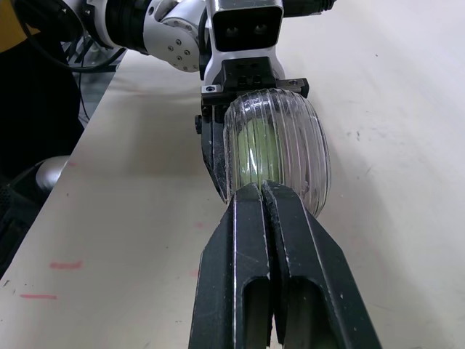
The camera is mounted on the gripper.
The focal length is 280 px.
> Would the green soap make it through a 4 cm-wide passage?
yep
